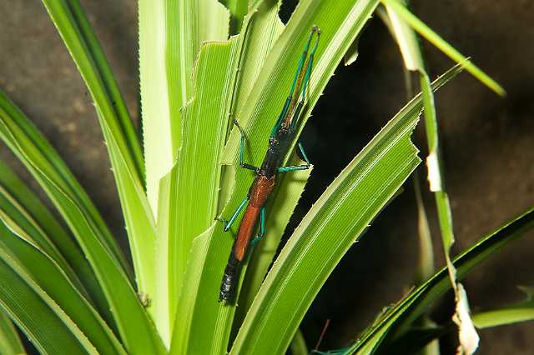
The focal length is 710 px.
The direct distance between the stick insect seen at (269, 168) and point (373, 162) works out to 1.8 inches.
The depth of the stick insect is 10.9 inches.
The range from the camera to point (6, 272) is 9.7 inches.
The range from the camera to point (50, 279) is 10.3 inches.
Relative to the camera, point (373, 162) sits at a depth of 9.9 inches.
